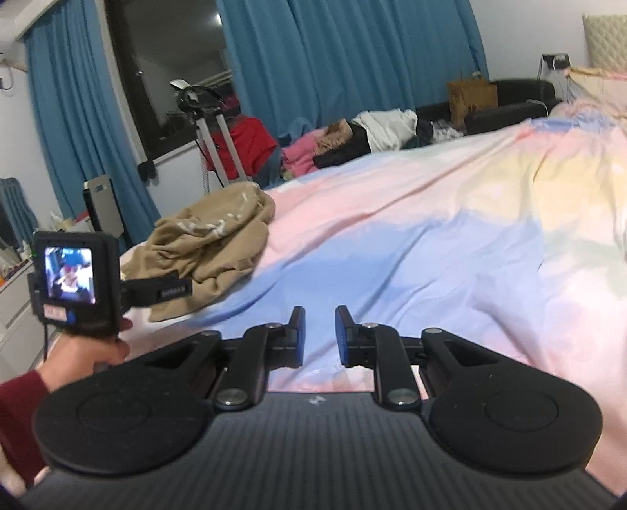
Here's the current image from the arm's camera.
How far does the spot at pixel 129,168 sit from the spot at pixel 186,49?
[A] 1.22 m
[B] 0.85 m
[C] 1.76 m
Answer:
[B] 0.85 m
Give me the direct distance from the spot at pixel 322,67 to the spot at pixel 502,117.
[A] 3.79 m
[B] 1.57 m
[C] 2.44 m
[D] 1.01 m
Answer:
[D] 1.01 m
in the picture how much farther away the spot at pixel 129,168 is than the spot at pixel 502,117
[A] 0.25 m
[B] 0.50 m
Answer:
[B] 0.50 m
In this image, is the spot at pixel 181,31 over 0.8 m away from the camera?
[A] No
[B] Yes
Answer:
[B] Yes
